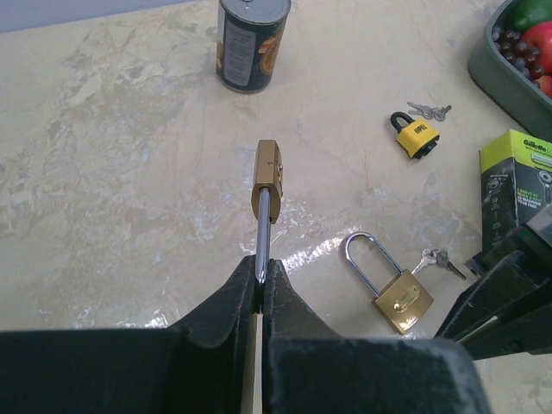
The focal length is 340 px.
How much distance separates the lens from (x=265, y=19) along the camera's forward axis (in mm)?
334

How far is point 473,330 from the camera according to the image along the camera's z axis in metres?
0.22

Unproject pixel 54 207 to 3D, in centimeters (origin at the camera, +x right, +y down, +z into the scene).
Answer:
(-22.6, -0.2, 33.2)

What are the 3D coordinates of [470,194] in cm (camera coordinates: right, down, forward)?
(25.4, -2.1, 44.9)

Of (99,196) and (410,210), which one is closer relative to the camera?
(99,196)

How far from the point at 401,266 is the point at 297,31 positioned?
35.9 cm

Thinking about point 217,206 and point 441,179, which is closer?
point 217,206

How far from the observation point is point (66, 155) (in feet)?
1.16

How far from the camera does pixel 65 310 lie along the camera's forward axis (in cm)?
30.3

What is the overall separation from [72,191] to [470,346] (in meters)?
0.38

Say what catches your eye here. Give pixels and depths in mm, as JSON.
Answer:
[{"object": "beige marbled table", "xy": [122, 198], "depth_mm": 349}, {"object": "small brass padlock", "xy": [268, 178], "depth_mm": 139}]

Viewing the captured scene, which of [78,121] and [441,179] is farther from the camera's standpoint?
[441,179]

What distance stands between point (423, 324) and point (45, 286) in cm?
38.4

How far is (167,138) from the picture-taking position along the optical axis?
38.4cm

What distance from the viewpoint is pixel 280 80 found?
0.45 meters

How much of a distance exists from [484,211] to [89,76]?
517 millimetres

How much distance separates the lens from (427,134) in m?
0.43

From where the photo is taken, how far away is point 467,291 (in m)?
0.26
